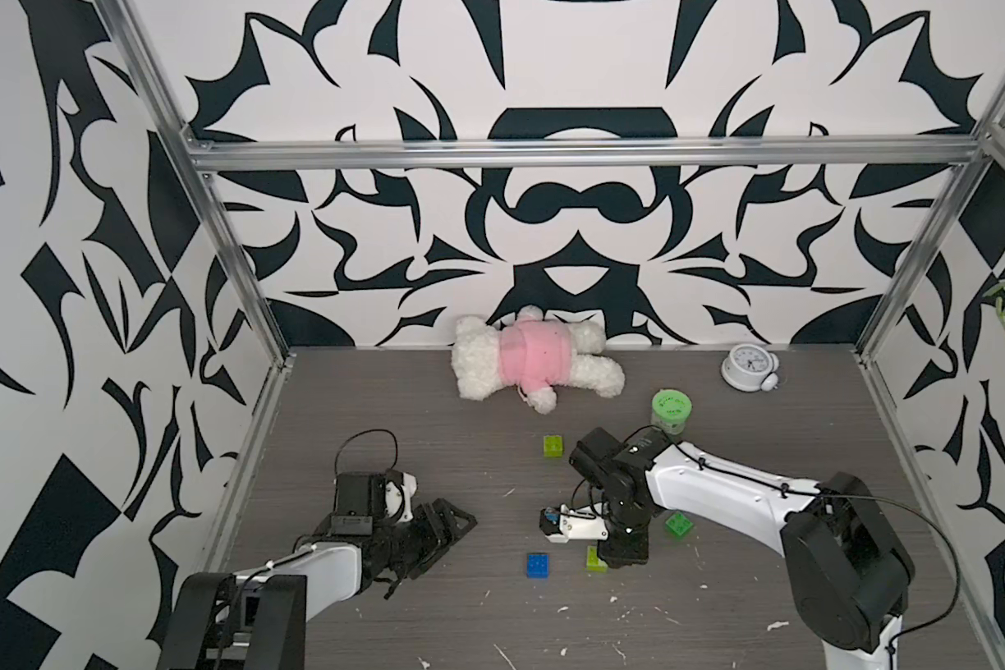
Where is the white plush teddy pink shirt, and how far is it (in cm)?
(536, 356), 109.6 cm
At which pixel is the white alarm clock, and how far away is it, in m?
(745, 366), 1.159 m
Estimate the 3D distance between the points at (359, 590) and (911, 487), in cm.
91.4
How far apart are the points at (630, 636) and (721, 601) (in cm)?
14.7
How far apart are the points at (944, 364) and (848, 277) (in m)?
0.230
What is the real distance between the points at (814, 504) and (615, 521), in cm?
29.9
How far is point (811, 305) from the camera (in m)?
1.201
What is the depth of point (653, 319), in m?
1.234
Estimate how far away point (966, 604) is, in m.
0.931
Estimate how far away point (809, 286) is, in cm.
117.8
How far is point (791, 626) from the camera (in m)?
0.887
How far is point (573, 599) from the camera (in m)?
0.910
